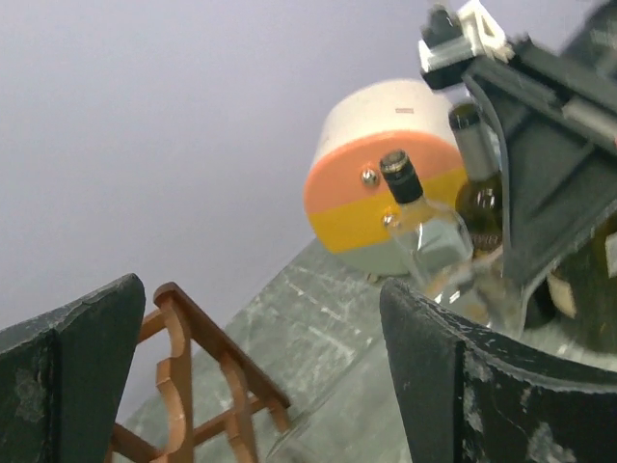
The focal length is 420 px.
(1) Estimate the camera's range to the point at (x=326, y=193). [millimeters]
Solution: 568
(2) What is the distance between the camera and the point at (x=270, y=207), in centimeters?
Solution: 79.5
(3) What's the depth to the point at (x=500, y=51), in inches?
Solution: 9.3
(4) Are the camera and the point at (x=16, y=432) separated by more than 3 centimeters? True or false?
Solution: true
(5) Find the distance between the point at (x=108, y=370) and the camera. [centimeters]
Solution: 11.4
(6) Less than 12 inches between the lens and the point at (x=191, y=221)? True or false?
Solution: false
